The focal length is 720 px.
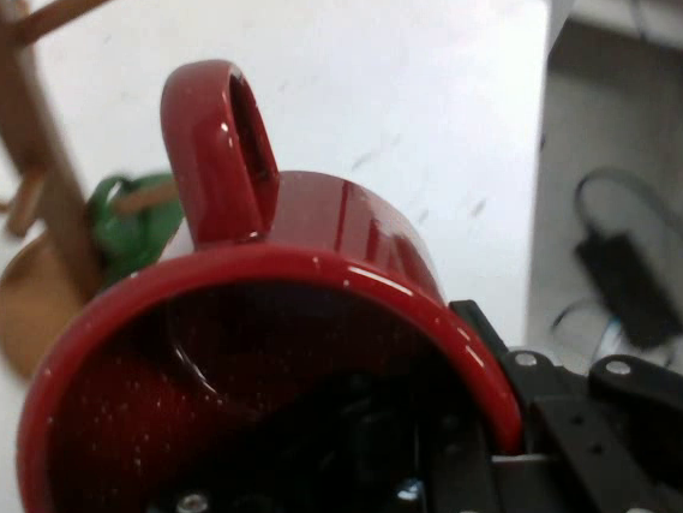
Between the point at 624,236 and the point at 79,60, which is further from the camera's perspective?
the point at 624,236

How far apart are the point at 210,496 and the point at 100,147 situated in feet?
1.661

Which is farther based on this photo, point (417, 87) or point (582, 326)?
point (582, 326)

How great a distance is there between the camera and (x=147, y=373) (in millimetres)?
179

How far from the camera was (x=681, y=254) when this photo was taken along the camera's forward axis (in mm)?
1393

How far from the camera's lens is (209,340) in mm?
197

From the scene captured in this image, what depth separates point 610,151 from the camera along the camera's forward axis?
145.6 cm

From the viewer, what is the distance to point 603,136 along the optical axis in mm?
1472

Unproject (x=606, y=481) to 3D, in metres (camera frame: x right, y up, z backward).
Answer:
(0.037, -0.031, -0.102)

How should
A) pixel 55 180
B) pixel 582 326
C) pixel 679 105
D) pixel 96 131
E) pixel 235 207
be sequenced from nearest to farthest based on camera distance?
pixel 235 207
pixel 55 180
pixel 96 131
pixel 582 326
pixel 679 105

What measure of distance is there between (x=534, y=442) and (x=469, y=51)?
1.950 feet

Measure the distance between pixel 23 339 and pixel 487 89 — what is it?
1.418 ft

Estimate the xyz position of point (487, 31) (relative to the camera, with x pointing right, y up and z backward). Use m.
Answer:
(0.138, 0.212, -0.689)

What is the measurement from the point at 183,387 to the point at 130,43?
19.82 inches

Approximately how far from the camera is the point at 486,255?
56.3cm

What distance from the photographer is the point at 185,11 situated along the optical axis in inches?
25.66

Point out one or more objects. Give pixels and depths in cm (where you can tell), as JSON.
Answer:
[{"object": "red mug", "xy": [297, 330]}, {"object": "tree", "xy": [15, 126], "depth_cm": 29.0}, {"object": "green mug", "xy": [129, 228], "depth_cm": 37.5}]

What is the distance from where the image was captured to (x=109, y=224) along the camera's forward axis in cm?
36.6
